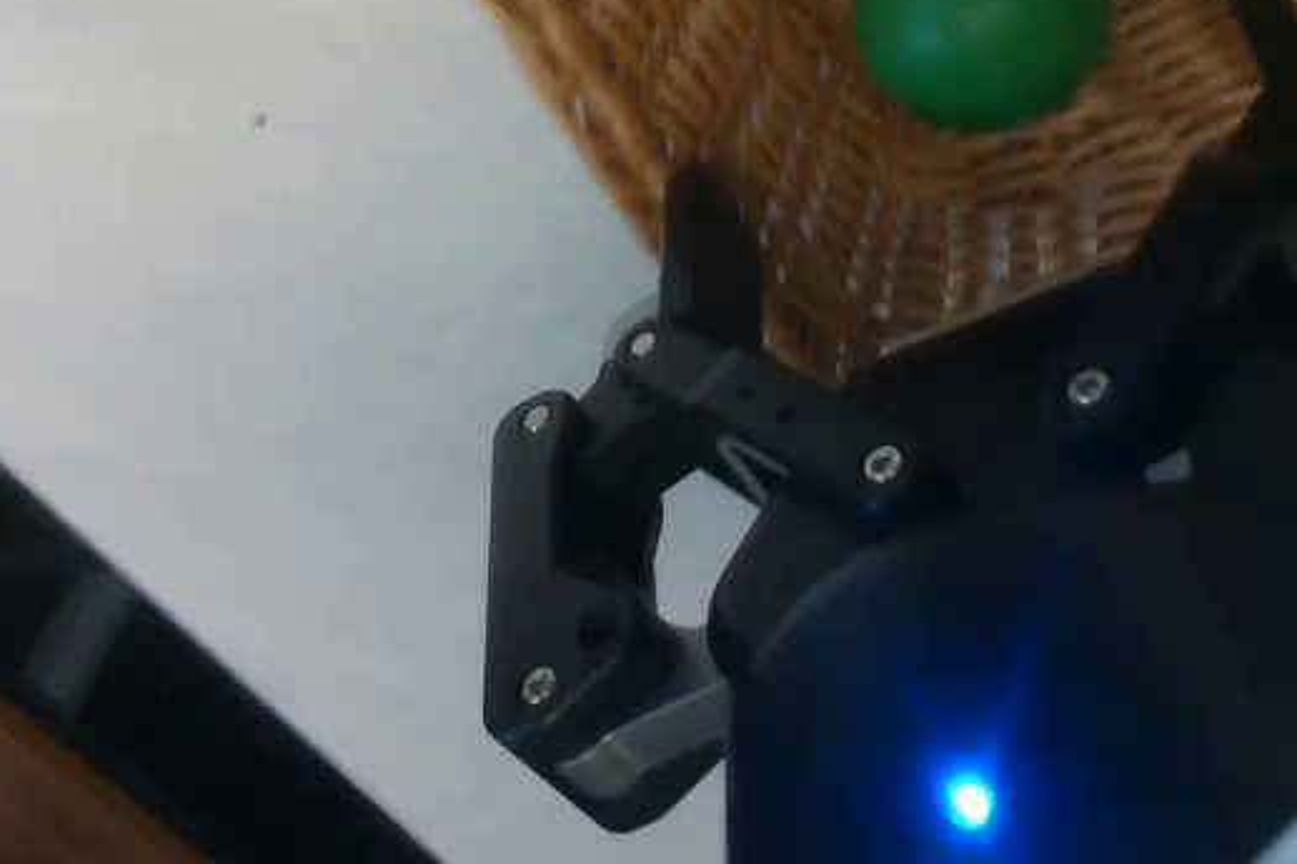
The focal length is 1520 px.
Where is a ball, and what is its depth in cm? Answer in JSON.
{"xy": [982, 1], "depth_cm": 24.9}
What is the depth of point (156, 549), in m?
0.496
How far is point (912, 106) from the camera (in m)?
0.269
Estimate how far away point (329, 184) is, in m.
0.368
